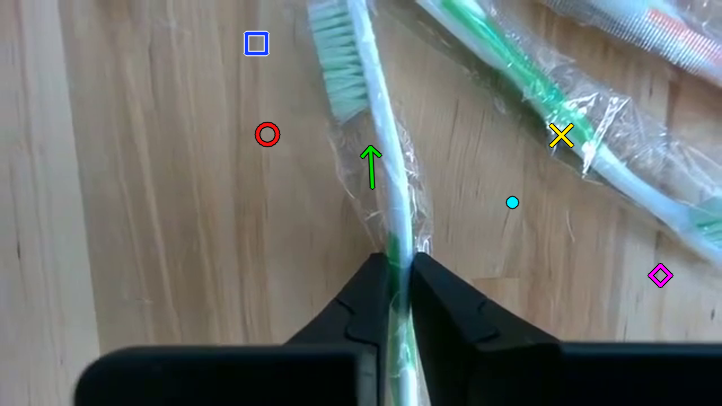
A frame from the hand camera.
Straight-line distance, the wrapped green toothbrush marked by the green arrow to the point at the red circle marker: 30 mm.
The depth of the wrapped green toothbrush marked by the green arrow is 105 mm.
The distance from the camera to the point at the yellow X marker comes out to 107 mm.
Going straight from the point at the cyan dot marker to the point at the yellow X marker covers 24 mm.
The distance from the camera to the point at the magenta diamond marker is 116 mm.
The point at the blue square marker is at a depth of 102 mm.
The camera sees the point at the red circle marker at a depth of 105 mm.
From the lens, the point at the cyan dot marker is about 111 mm away.
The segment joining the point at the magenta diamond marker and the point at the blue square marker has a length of 144 mm.
